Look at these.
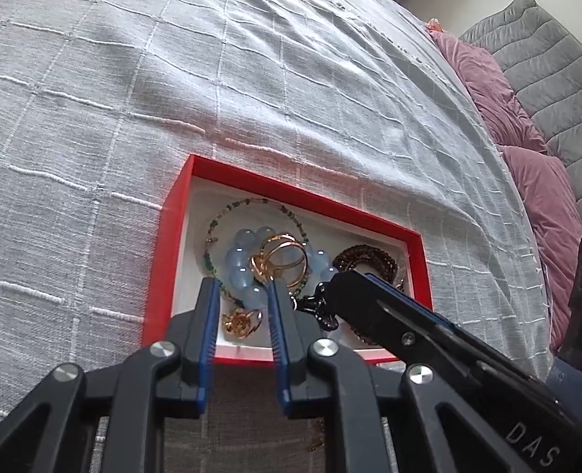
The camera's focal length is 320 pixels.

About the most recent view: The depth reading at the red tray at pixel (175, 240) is 12.3 centimeters.
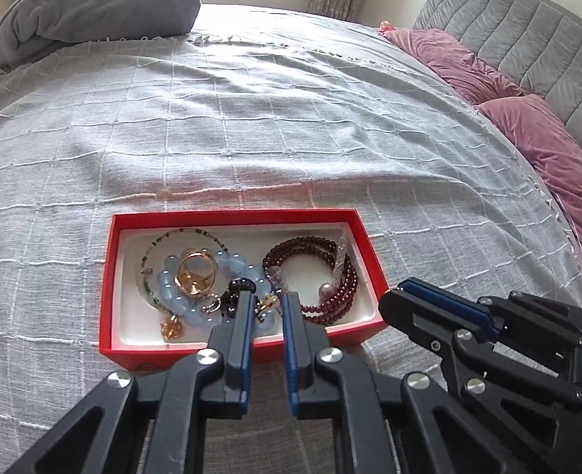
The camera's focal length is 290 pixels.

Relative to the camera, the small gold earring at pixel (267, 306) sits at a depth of 16.8 centimeters.
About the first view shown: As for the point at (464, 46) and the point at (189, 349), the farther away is the point at (464, 46).
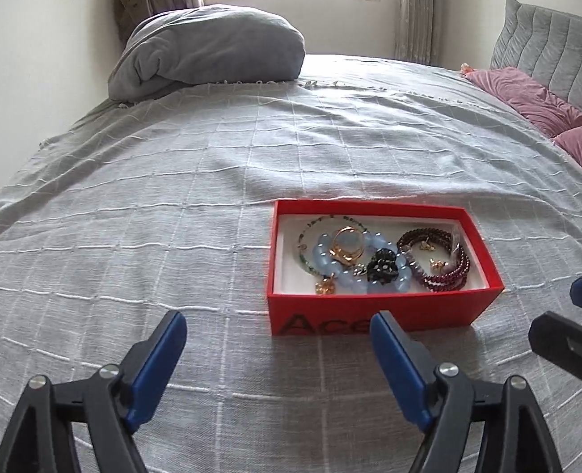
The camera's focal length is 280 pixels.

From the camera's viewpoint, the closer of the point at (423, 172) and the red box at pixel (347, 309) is the red box at pixel (347, 309).
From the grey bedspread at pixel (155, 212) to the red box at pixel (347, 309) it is 25.2 centimeters.
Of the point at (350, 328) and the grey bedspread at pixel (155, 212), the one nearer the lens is the point at (350, 328).
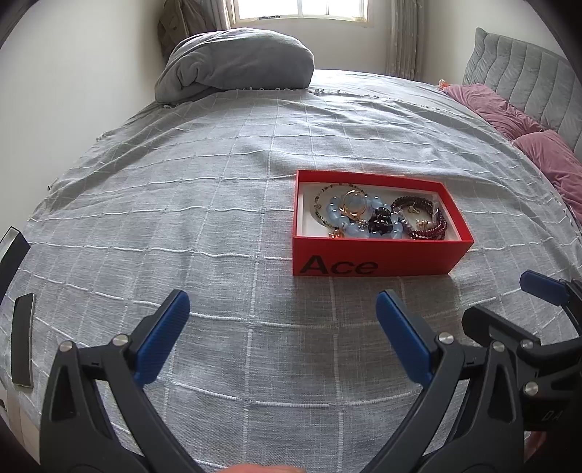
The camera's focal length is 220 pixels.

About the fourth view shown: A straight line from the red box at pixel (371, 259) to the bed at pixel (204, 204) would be 21.6 centimeters long.
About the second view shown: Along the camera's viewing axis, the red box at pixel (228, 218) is 19.0 centimeters out.
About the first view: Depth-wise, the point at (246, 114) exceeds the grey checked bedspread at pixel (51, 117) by 8.5 centimeters.
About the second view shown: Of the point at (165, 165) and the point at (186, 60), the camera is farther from the point at (186, 60).
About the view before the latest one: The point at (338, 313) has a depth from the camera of 17.3 centimeters.
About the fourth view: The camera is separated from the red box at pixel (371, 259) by 18.0 centimeters.
